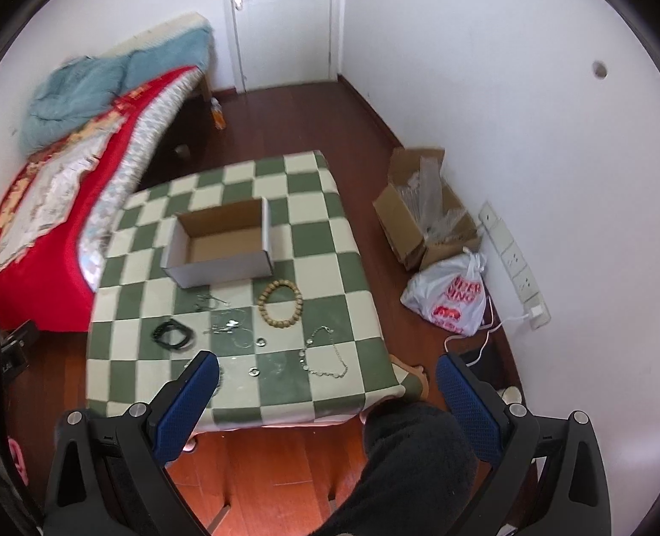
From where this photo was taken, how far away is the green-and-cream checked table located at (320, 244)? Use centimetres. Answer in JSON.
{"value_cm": 48.1}

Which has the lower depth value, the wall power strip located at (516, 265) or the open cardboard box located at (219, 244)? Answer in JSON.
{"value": "open cardboard box"}

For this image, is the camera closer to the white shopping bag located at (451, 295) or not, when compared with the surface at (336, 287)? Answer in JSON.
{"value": false}

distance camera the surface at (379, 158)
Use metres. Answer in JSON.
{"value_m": 1.372}

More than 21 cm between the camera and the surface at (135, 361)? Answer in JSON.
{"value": true}

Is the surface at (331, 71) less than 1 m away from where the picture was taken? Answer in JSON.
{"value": false}

